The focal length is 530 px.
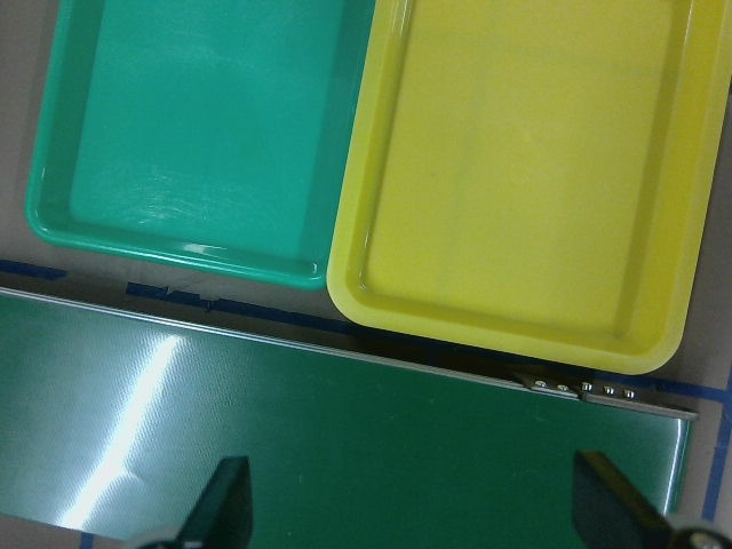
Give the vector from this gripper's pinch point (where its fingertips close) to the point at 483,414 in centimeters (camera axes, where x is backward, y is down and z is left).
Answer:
(-18.7, 3.4, -6.3)

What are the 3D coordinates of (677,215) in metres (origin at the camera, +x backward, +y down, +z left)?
(-0.386, -0.043, -0.225)

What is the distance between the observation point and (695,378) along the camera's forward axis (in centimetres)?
40.9

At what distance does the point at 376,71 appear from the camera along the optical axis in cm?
38.9

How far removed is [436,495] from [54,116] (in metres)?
0.39

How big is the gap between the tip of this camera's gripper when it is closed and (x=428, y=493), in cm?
21.0

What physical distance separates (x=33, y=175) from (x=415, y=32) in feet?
1.02

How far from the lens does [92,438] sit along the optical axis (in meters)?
0.36

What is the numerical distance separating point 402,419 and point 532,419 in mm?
85

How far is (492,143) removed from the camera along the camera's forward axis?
411 millimetres

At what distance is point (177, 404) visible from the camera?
35.5 cm

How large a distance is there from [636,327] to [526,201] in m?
0.12

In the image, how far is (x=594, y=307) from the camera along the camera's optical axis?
0.41m

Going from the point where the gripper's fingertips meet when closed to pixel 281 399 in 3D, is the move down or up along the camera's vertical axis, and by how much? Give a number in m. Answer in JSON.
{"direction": "down", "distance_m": 0.025}

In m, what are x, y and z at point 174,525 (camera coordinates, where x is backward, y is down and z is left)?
(-0.356, 0.168, 0.130)

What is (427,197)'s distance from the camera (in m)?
0.41

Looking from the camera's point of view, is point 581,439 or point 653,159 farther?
point 653,159

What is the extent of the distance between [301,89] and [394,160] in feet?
0.30

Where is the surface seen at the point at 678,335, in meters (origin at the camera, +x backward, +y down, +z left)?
(-0.379, 0.044, -0.222)

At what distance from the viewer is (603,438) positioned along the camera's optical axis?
344mm

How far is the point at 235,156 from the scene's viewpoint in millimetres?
419

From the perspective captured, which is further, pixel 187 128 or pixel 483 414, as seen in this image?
pixel 187 128

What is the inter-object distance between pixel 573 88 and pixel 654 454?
0.27 metres

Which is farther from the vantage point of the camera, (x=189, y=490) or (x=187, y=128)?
(x=187, y=128)

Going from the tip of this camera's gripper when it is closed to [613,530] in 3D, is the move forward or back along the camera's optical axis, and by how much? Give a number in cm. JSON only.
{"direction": "back", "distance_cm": 4.0}
